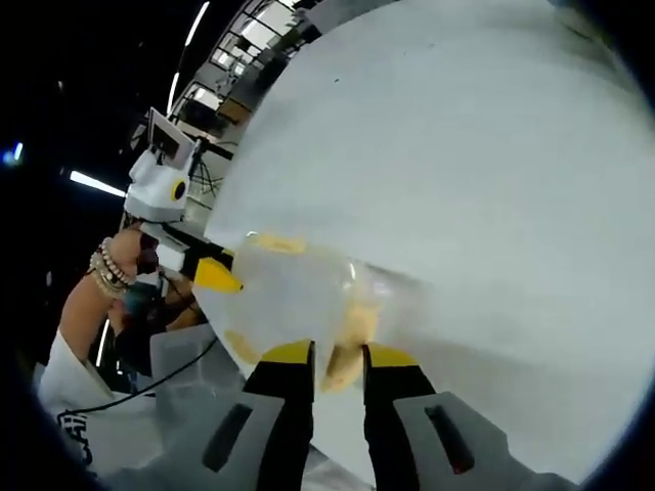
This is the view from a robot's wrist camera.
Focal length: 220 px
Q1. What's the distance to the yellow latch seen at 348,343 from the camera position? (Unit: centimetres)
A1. 11.9 cm.

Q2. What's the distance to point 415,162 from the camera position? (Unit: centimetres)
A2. 19.8 cm.

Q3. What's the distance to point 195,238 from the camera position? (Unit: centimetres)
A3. 24.0 cm.

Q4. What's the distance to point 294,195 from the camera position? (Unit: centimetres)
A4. 32.1 cm.

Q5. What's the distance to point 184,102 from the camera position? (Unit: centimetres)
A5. 339.5 cm.

